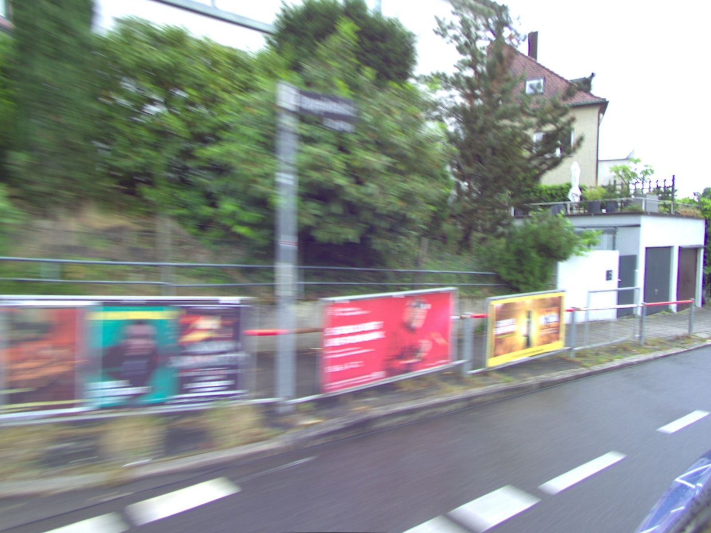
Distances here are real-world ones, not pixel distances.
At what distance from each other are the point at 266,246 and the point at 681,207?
1512 cm

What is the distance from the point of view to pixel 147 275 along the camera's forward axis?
543 cm

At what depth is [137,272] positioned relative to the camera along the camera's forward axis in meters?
5.42

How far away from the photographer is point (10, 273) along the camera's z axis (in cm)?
481

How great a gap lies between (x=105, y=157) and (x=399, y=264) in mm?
5191

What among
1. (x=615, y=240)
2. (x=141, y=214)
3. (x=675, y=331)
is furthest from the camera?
(x=615, y=240)

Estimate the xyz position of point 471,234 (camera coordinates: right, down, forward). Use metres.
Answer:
(2.74, -0.72, 10.56)

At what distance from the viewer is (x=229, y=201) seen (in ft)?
19.2

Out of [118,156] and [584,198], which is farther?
[584,198]

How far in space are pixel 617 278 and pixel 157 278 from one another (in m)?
11.6

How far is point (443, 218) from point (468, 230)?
2.82 ft

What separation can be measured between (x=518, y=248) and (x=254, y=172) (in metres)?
5.62

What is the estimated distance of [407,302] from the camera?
4822mm

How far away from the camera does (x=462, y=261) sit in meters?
9.17

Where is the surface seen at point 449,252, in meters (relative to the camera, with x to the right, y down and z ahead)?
(2.07, -0.29, 9.92)

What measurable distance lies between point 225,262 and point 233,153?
4.88 feet

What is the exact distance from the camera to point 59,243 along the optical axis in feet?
18.6

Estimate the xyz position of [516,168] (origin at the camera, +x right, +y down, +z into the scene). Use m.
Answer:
(3.21, -1.89, 8.98)

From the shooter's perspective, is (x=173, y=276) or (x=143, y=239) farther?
(x=143, y=239)

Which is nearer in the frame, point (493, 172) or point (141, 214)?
point (141, 214)

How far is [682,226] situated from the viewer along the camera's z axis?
14.9 m

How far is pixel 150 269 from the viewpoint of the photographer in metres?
5.46

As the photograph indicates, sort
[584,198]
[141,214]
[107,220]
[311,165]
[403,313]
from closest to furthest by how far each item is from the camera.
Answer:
[403,313] < [311,165] < [107,220] < [141,214] < [584,198]
